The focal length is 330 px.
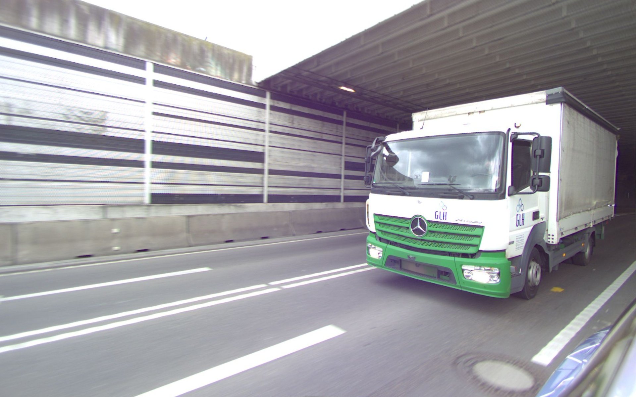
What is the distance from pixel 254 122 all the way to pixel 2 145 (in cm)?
672

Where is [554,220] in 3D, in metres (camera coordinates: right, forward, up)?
(3.71, 5.08, -0.39)

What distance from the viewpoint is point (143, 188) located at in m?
9.54

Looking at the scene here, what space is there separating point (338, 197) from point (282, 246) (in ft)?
19.8

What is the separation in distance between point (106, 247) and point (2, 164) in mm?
3003

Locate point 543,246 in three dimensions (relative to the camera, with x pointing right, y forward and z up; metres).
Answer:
(3.64, 5.22, -0.80)

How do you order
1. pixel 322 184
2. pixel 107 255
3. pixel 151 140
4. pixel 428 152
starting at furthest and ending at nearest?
pixel 322 184
pixel 151 140
pixel 107 255
pixel 428 152

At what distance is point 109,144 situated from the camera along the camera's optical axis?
8.97 metres

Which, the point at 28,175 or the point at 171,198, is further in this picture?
the point at 171,198

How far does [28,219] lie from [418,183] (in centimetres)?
896

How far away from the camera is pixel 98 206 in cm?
883

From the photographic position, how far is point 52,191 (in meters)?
8.23

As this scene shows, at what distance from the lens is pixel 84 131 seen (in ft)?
28.1

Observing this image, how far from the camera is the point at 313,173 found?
1361 centimetres

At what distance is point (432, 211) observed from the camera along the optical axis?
477 cm

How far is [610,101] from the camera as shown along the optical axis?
14.3m

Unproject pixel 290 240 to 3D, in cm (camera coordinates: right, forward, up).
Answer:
(-70, 997, -134)

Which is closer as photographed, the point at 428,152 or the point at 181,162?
the point at 428,152

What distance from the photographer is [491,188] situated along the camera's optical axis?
418cm

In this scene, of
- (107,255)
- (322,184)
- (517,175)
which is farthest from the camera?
(322,184)

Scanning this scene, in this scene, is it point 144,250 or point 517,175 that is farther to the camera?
point 144,250

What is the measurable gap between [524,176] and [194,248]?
7.51m

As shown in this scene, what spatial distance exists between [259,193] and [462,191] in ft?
28.1
